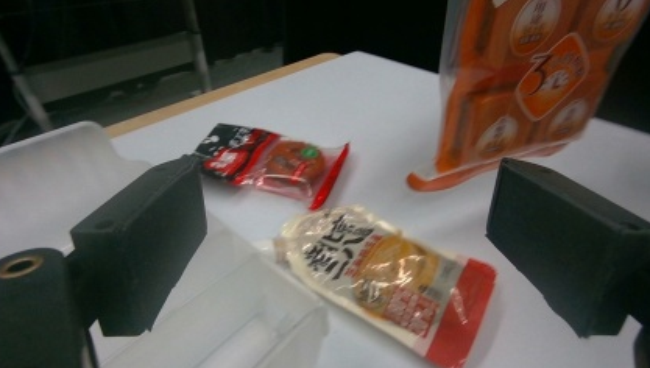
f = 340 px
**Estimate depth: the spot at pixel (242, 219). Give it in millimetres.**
I'd say 305 mm.

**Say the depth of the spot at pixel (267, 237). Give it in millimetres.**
I'd estimate 287 mm.

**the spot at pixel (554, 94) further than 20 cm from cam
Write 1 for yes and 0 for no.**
1

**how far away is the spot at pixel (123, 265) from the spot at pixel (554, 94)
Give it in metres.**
Straight line: 0.287 m.

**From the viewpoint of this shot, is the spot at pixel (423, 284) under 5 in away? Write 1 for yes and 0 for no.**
0

